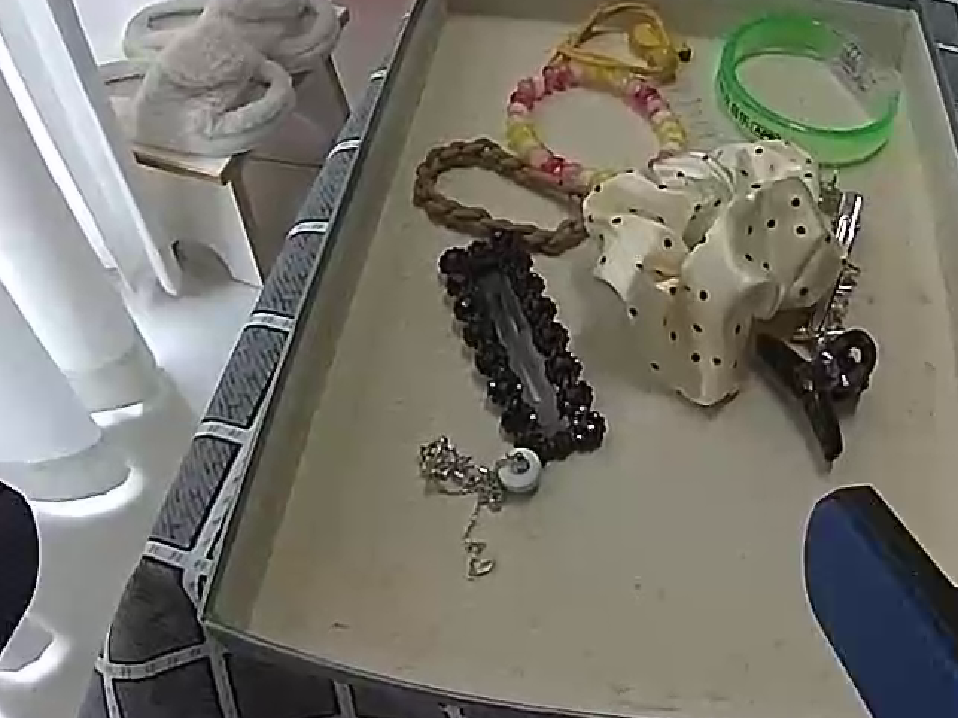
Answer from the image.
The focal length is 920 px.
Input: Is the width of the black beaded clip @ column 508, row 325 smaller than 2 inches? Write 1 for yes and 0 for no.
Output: 1
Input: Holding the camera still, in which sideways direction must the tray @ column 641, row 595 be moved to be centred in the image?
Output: left
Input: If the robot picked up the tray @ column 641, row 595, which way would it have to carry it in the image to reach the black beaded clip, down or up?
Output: up
